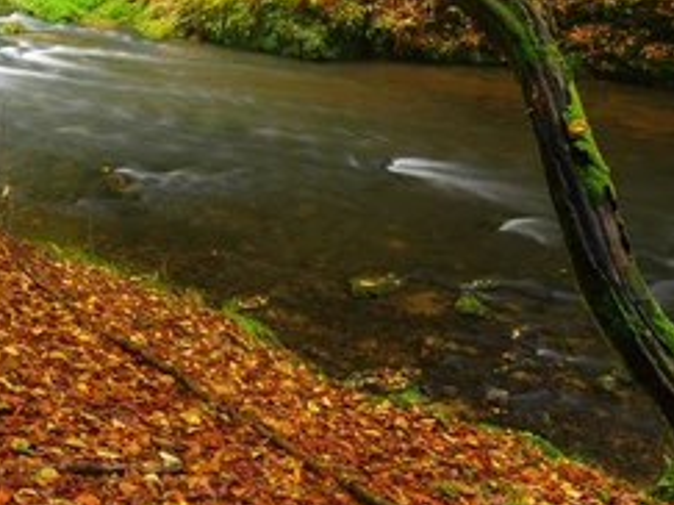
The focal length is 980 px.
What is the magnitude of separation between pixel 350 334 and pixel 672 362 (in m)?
4.87

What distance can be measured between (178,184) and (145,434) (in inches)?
307

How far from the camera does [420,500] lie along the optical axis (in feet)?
18.8

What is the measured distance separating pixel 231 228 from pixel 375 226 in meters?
1.72

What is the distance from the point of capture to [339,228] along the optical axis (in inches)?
456

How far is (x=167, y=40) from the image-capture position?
2084cm

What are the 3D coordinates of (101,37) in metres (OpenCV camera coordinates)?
(-5.21, -4.74, 21.10)

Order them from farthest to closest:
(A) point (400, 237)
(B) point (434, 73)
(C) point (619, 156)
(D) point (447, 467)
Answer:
(B) point (434, 73) > (C) point (619, 156) > (A) point (400, 237) > (D) point (447, 467)

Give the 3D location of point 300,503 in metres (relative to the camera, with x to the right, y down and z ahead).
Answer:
(-0.19, 1.30, 5.04)

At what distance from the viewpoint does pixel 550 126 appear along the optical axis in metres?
4.48

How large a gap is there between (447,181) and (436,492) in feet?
25.2

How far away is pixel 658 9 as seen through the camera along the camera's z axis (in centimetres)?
1688

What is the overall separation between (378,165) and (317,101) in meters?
3.24

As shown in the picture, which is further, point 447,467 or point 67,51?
point 67,51

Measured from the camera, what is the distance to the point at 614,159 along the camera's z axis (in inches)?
550

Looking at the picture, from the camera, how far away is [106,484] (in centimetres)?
436

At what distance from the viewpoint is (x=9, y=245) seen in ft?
26.9

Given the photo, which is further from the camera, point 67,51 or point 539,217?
point 67,51

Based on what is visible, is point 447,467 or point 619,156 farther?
point 619,156

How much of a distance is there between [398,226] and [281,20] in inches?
369

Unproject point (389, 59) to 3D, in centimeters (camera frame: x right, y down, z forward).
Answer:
(97, -371, 1896)

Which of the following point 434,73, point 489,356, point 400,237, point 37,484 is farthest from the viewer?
point 434,73

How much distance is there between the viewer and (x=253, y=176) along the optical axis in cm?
1317
